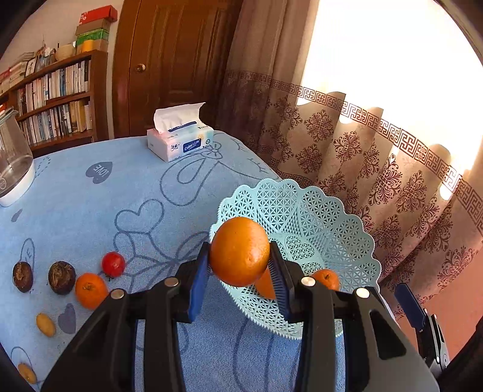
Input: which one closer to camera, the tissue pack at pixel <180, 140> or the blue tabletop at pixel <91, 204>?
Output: The blue tabletop
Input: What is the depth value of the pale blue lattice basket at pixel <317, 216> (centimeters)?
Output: 26.6cm
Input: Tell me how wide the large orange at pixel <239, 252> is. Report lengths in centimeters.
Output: 3.7cm
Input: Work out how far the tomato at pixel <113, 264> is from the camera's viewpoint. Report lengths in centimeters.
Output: 15.6cm
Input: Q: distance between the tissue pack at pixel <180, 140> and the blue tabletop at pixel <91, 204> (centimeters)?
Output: 20.8cm
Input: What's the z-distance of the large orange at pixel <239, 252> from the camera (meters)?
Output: 0.098m
